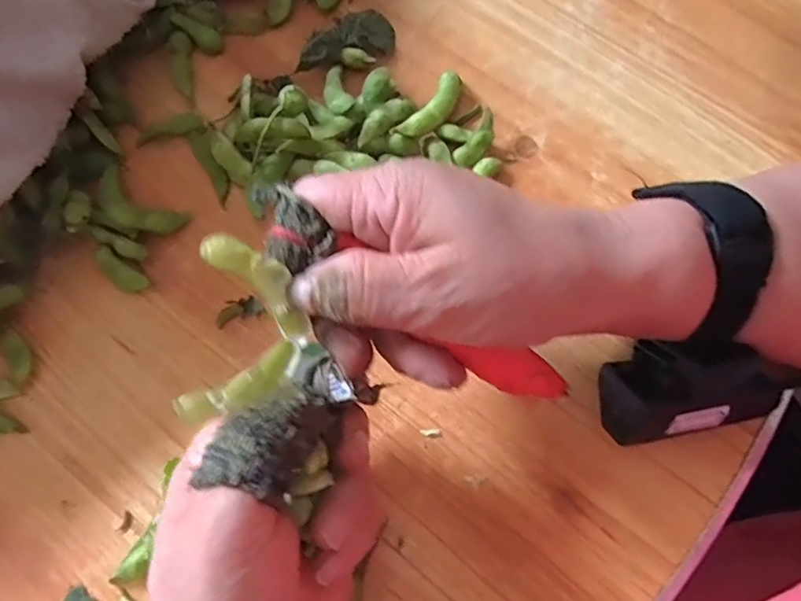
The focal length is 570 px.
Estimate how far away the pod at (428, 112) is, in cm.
30.5
